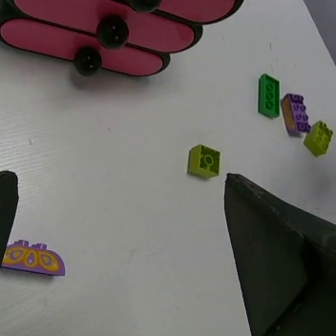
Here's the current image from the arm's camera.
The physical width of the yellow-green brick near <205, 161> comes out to 0.04 m.
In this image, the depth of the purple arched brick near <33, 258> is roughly 0.31 m.
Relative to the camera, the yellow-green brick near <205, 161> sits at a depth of 0.46 m.
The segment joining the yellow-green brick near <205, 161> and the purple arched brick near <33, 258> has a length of 0.24 m.
